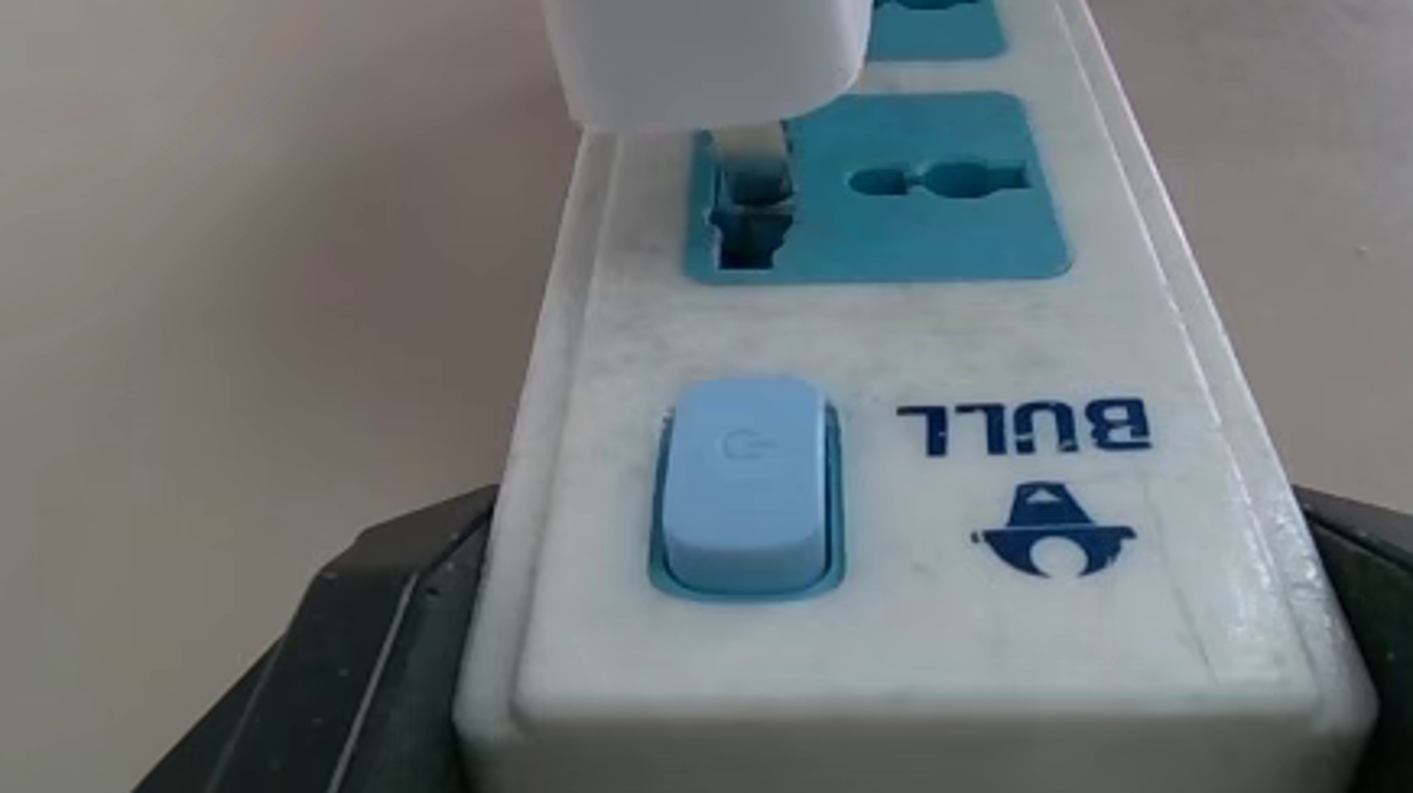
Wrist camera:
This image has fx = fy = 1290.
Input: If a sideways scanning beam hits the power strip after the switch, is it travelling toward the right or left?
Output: right
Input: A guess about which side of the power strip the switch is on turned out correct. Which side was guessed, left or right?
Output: left
